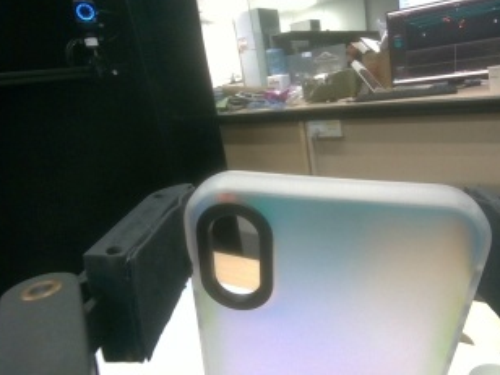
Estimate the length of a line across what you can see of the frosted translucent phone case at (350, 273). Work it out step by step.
Real span ≈ 6.8 cm
Opposite edges: (193, 273), (479, 273)
Span in the image = 479 − 193 = 286 px
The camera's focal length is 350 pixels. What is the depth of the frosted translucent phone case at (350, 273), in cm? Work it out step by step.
Distance = focal length × real span / span in the image = 350 × 6.8 / 286 = 8.3 cm
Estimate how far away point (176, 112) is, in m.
1.493
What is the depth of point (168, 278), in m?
0.083
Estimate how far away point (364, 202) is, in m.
0.077
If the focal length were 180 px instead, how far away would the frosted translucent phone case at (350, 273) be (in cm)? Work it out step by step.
Distance = focal length × real span / span in the image = 180 × 6.8 / 286 = 4.3 cm
